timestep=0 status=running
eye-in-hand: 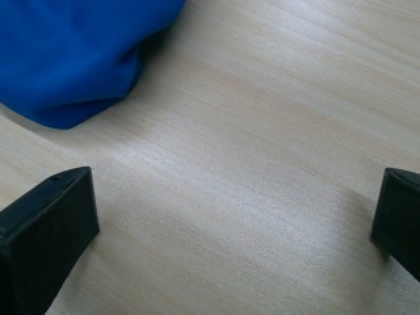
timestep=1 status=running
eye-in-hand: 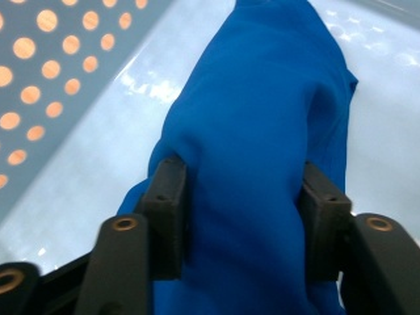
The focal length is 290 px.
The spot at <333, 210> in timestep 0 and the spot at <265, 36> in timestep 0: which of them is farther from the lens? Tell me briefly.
I think the spot at <265, 36> in timestep 0.
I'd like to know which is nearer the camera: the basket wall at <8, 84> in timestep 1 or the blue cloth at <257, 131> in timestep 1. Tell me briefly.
The blue cloth is in front.
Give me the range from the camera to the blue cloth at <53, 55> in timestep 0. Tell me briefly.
Maybe 10.0 centimetres.
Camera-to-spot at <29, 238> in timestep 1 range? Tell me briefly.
Looks like 15.1 centimetres.
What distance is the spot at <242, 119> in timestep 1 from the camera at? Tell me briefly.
That's 7.9 centimetres.
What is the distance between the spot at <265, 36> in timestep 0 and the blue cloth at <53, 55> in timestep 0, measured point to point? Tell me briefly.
Straight line: 8.9 centimetres.
